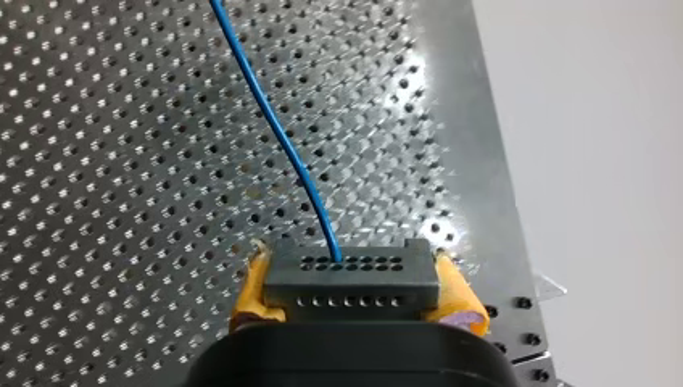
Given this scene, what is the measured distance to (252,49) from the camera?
0.38 meters

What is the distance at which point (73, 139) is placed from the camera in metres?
0.36

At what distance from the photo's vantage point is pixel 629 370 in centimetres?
42.8

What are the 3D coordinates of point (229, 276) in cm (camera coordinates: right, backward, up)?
(-8.7, -37.2, -5.3)

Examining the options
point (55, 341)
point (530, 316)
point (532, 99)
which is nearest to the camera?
point (55, 341)

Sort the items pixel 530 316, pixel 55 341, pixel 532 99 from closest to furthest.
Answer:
pixel 55 341 → pixel 530 316 → pixel 532 99

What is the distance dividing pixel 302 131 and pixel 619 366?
1.122 feet

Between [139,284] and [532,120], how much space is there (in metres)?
0.35

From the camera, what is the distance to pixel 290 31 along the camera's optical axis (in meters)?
0.39

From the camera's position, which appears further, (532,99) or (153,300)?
(532,99)

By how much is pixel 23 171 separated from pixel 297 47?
0.737ft

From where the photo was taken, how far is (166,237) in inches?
14.50

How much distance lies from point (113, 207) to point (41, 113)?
87 millimetres

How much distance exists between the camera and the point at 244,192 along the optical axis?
1.236ft

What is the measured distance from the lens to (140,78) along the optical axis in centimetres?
37.1

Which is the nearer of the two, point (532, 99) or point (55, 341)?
point (55, 341)

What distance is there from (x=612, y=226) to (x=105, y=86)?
0.43m

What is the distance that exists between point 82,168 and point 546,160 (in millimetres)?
376

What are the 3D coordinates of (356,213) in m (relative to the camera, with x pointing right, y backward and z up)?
(0.011, -0.386, -0.005)

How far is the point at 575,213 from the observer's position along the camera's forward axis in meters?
0.42

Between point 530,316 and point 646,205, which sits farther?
point 646,205

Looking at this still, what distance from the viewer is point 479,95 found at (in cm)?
40.1

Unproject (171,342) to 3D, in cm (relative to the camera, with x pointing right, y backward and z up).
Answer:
(-12.9, -36.6, -10.2)
